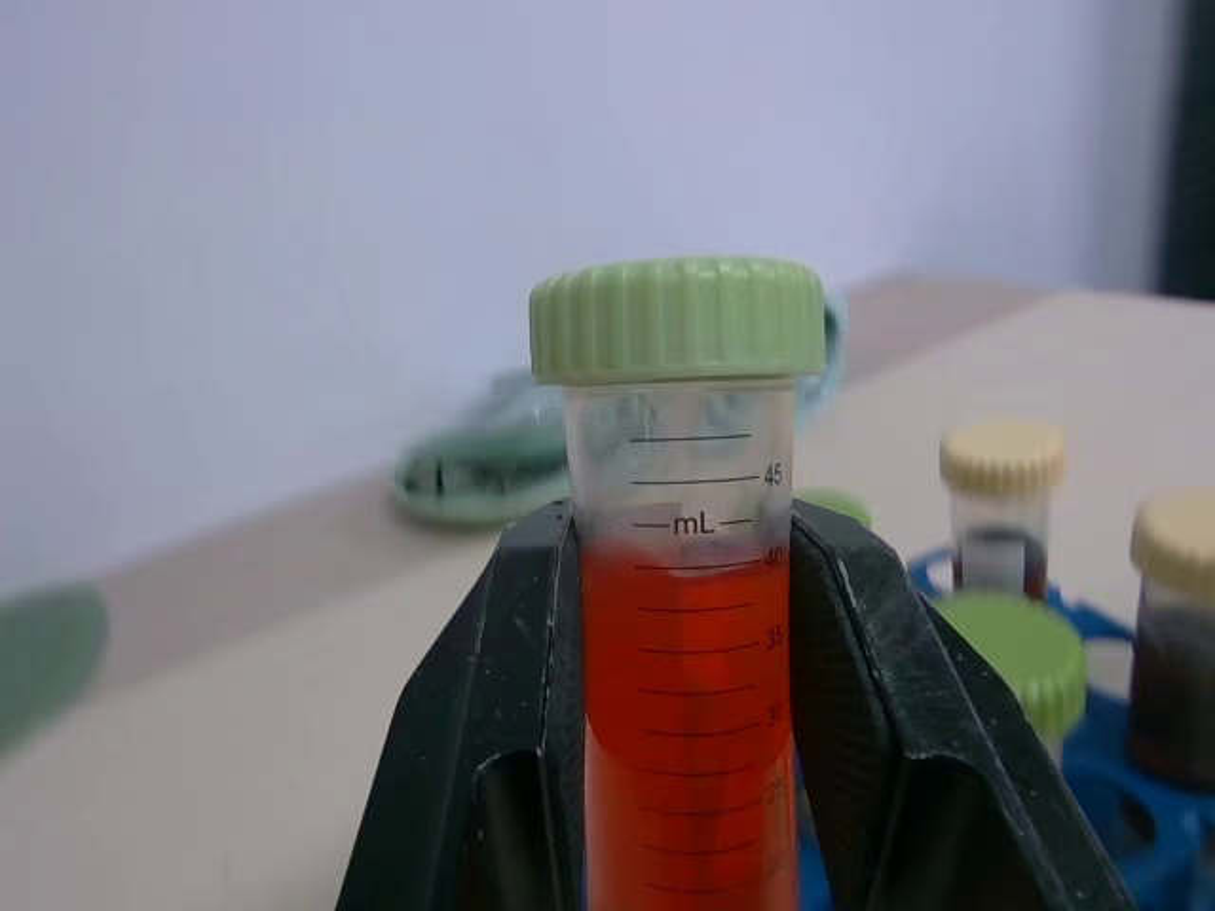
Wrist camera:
Q1. Can I get the width of the ribbed matt green cap? I need it in cm.
A1. approx. 1.2 cm

Q2. The ribbed matt green cap: how long? I need it in cm.
A2. approx. 3.1 cm

Q3. How much distance separates the camera from the ribbed matt green cap? I need it in cm.
A3. approx. 7.3 cm

